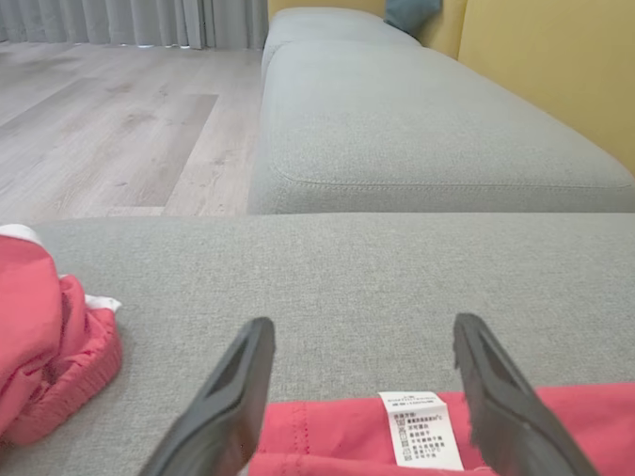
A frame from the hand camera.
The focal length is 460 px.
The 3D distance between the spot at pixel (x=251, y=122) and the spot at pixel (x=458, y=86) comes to 1.16 meters.
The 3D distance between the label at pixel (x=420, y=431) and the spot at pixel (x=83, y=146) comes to 1.74 meters.
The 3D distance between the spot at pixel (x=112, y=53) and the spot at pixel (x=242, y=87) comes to 1.27 meters.
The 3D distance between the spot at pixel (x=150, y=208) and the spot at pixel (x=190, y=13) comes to 2.64 meters.
